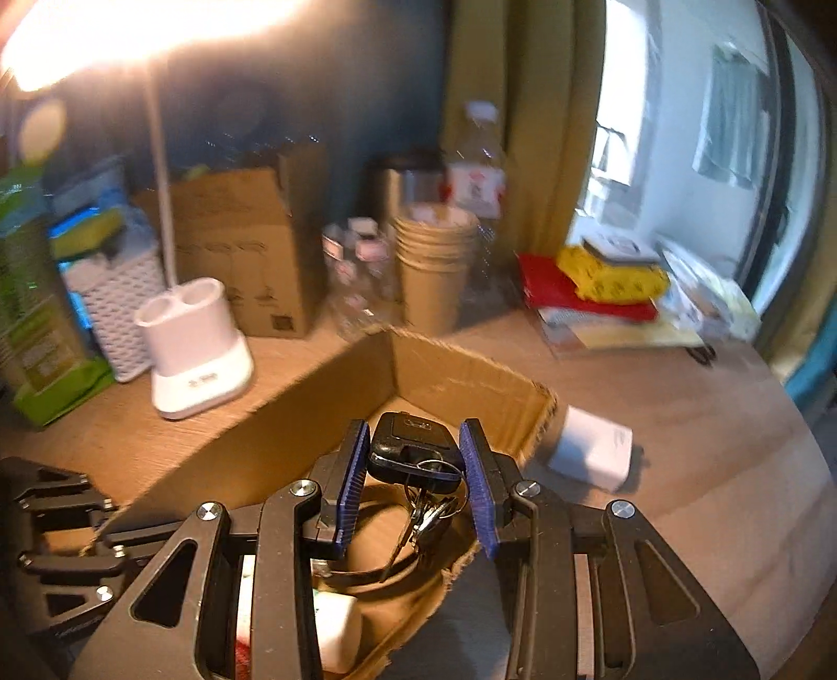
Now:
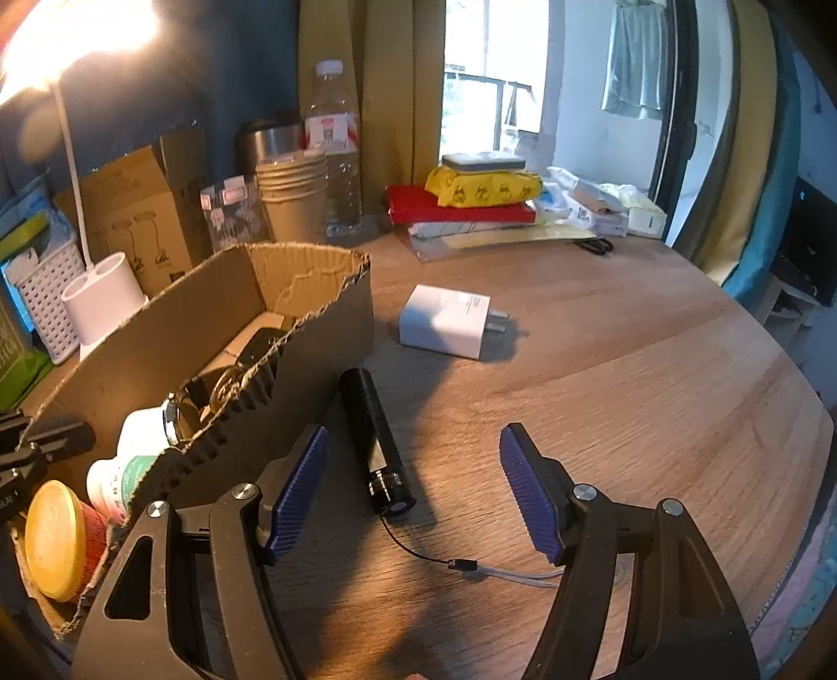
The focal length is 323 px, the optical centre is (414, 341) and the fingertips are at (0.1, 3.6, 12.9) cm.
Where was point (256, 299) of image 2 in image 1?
[389, 382]
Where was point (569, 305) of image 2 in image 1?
[681, 430]
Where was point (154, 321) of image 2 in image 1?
[278, 412]
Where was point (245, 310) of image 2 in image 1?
[376, 394]
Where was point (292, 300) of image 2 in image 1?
[439, 400]
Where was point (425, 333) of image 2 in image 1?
[575, 466]
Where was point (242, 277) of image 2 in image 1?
[382, 362]
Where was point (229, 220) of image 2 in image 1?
[363, 279]
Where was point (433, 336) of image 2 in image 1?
[581, 469]
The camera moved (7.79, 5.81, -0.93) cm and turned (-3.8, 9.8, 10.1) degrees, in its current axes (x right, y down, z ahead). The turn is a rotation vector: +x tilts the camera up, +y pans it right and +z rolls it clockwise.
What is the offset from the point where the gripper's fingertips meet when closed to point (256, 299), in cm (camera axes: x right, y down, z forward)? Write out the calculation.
Match in image 1: (389, 382)
Lens distortion: too large to triangulate
Depth by eye ≈ 24.6 cm
Right of the camera ≈ -13.2 cm
Down from the camera ≈ -3.6 cm
Offset = (right, down, depth) - fingertips = (-13.2, -3.6, 24.6) - (0.1, 3.6, 12.9) = (-13.3, -7.2, 11.7) cm
Is that point where the fingertips would close? no
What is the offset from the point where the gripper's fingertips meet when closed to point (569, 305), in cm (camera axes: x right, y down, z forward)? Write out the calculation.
Match in image 1: (681, 430)
Lens distortion: too large to triangulate
Depth by eye ≈ 26.8 cm
Right of the camera ≈ 14.1 cm
Down from the camera ≈ -3.3 cm
Offset = (right, down, depth) - fingertips = (14.1, -3.3, 26.8) - (0.1, 3.6, 12.9) = (14.0, -6.9, 13.9) cm
Is that point where the fingertips would close? no
